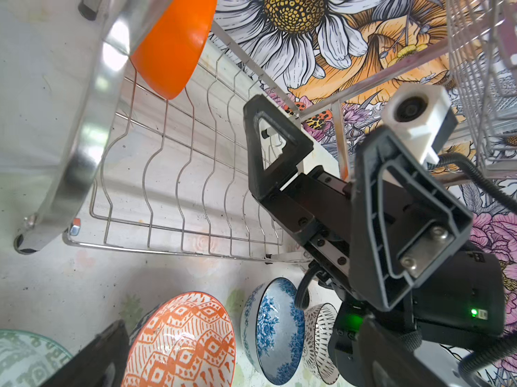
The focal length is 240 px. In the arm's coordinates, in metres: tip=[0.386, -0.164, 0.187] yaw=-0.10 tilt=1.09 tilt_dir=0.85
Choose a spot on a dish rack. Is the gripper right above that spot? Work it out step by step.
Dish rack: at (159, 181)
Spot straight below the gripper: (91, 313)
Error right in the picture ≈ 0.044 m
Error up in the picture ≈ 0.129 m
Picture right, in the arm's axes = (cos(yaw), sin(yaw)) = (cos(-0.10), sin(-0.10)) = (0.995, -0.100)
Picture up, in the arm's axes = (-sin(yaw), cos(yaw)) = (0.100, 0.995)
Move = error right * picture right + error up * picture up = 0.044 * (0.995, -0.100) + 0.129 * (0.100, 0.995) = (0.057, 0.124) m
Goal = tip + move = (0.386, -0.164) + (0.057, 0.124) = (0.443, -0.040) m
Length of the move = sqrt(0.057^2 + 0.124^2) = 0.136 m
Lined up (within 0.02 m)? 0.136 >= 0.02, so no
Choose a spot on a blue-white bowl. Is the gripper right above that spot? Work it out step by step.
Blue-white bowl: at (272, 321)
Spot straight below the gripper: (91, 313)
Error right in the picture ≈ 0.252 m
Error up in the picture ≈ -0.026 m
Picture right, in the arm's axes = (cos(yaw), sin(yaw)) = (cos(-0.10), sin(-0.10)) = (0.995, -0.100)
Picture up, in the arm's axes = (-sin(yaw), cos(yaw)) = (0.100, 0.995)
Move = error right * picture right + error up * picture up = 0.252 * (0.995, -0.100) + (-0.026) * (0.100, 0.995) = (0.248, -0.051) m
Goal = tip + move = (0.386, -0.164) + (0.248, -0.051) = (0.634, -0.215) m
Length of the move = sqrt(0.248^2 + (-0.051)^2) = 0.253 m
Lined up (within 0.02 m)? 0.253 >= 0.02, so no
